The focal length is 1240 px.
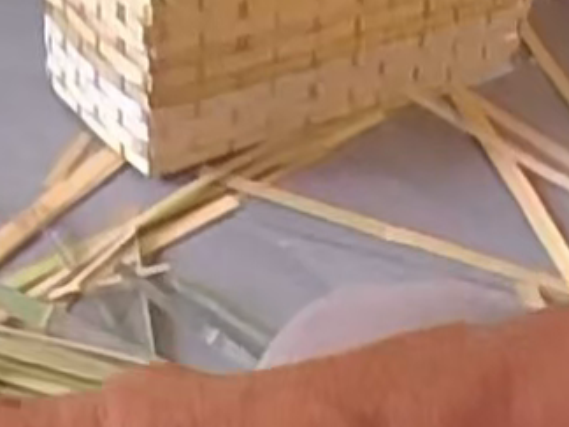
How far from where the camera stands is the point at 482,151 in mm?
1154

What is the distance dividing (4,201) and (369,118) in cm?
35.4

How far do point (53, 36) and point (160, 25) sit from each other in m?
0.187

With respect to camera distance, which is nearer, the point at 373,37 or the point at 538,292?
the point at 538,292

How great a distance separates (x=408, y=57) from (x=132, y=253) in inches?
13.61

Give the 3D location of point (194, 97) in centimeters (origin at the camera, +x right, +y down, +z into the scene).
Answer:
(-7.9, -10.1, 107.9)

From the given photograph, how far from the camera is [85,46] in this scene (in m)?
1.110

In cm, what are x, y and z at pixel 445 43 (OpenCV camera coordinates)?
(15.6, -16.5, 119.2)

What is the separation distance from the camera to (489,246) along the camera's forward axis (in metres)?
1.066

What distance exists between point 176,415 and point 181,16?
817 mm

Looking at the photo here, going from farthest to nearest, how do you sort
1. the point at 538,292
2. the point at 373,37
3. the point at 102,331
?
the point at 373,37, the point at 538,292, the point at 102,331

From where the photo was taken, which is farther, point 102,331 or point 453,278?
point 453,278

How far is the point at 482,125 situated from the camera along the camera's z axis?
3.866 feet

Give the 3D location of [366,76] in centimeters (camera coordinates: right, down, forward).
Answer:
(7.7, -13.0, 116.9)

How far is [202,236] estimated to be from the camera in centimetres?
104.6

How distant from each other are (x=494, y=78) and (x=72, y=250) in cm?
47.5

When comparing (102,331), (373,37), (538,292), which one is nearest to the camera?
(102,331)

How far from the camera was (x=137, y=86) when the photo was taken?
106.4cm

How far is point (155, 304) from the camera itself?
0.974 m

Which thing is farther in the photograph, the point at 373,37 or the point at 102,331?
the point at 373,37

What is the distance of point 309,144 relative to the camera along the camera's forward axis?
117.6 cm

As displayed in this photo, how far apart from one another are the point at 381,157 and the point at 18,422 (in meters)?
0.902

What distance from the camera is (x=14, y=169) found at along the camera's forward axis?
115.4 centimetres
